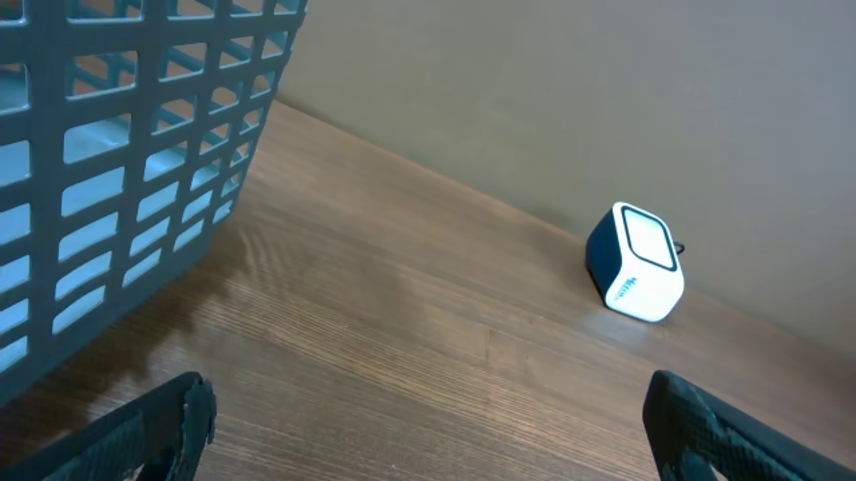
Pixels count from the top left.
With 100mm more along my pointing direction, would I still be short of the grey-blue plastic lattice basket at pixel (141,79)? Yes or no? no
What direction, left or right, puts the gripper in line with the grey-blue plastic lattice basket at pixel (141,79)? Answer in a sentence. The side of the gripper that the grey-blue plastic lattice basket at pixel (141,79) is on is the left.
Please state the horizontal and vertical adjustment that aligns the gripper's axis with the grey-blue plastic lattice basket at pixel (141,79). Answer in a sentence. The alignment correction needed for the grey-blue plastic lattice basket at pixel (141,79) in the gripper frame is 97mm left and 58mm up.
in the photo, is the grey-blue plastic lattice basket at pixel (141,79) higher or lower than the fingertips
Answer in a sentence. The grey-blue plastic lattice basket at pixel (141,79) is higher in the photo.
